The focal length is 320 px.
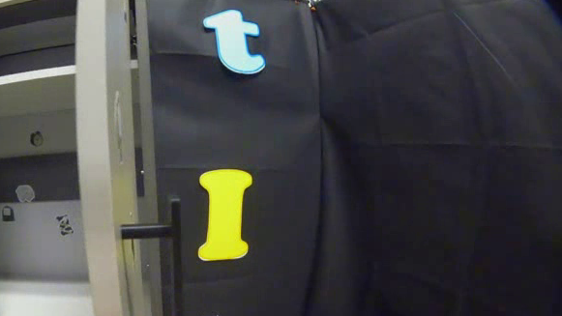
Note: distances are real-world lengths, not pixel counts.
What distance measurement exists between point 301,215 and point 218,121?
45.6 cm

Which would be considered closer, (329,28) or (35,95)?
(35,95)

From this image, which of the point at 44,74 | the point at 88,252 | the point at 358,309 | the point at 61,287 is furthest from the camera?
the point at 358,309

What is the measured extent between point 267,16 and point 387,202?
0.853m

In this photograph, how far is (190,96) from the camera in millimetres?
909

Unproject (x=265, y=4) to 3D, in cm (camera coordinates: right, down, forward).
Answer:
(0.5, -69.7, 112.6)

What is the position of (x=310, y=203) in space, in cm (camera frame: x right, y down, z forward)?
(10.7, 17.5, 109.0)

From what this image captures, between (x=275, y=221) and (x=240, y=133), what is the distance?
0.344 metres

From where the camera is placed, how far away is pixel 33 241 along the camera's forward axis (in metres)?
0.537

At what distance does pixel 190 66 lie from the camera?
91.7 centimetres

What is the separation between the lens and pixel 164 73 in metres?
0.873

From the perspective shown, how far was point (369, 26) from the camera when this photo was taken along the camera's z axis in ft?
3.241

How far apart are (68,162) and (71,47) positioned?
13.36 inches

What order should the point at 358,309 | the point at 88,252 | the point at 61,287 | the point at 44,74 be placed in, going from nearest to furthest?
1. the point at 88,252
2. the point at 44,74
3. the point at 61,287
4. the point at 358,309

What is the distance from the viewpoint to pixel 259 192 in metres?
0.998

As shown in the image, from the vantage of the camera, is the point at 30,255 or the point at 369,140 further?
the point at 369,140

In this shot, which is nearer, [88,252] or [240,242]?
[88,252]

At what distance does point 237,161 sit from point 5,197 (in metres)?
0.686

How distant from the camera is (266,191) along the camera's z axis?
1010mm

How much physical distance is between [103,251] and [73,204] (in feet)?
2.000

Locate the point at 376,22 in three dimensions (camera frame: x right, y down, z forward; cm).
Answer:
(38.4, -52.0, 95.9)

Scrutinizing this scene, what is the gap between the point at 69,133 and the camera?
0.596 meters

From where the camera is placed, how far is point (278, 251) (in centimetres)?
101.9
